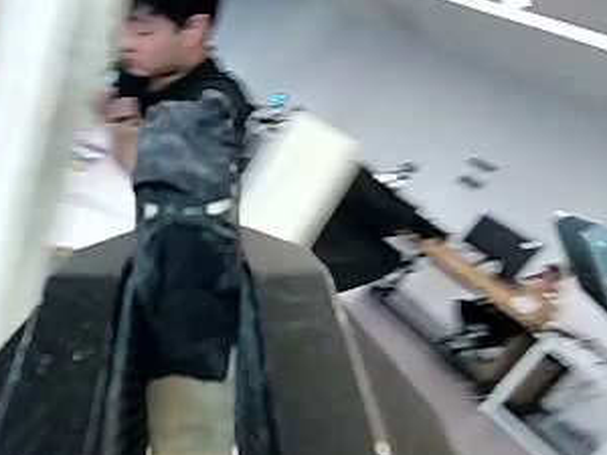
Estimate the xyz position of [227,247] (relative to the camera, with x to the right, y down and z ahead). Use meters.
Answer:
(-0.009, 0.003, 0.076)

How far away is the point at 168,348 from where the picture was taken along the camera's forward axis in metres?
0.078

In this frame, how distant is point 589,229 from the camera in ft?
0.756

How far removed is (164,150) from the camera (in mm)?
79

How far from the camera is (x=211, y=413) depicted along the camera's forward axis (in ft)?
0.271

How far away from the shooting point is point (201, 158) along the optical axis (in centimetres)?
7.9

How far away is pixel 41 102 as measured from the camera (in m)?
0.153

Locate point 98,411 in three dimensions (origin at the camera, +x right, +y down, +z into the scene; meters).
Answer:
(-0.020, 0.018, 0.058)

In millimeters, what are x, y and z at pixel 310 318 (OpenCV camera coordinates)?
(1, 11, 74)

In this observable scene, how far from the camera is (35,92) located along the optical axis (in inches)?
5.98

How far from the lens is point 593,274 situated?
0.229m

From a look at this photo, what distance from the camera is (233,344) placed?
0.079 m
